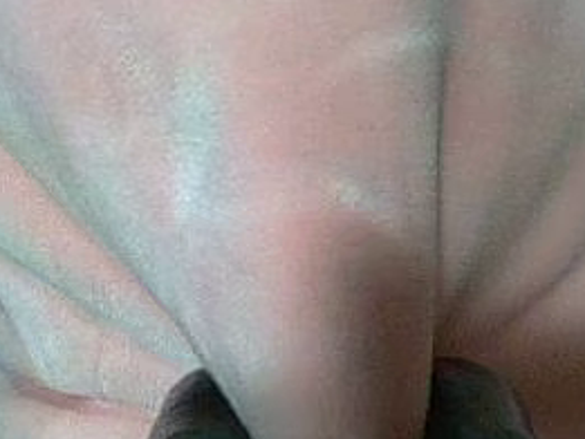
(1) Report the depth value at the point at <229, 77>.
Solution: I'd say 76 millimeters.
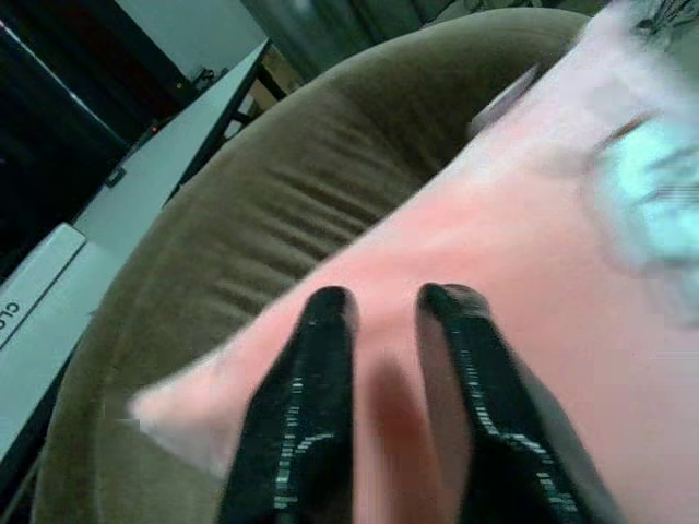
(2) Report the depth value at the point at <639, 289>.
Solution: I'd say 136 millimeters.
